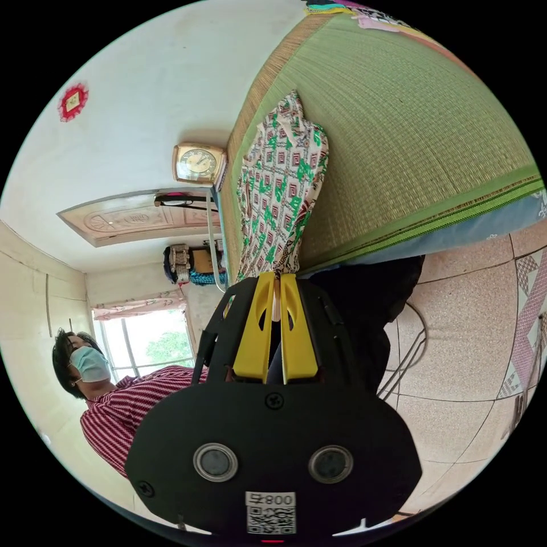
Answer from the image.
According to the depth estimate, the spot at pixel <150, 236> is 1.86 m from the camera.
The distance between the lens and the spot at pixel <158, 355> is 2.64 m.
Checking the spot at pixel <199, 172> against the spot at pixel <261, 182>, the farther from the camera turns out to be the spot at pixel <199, 172>.
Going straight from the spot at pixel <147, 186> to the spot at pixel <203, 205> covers 0.60 m.
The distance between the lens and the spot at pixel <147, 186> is 1.02 m.
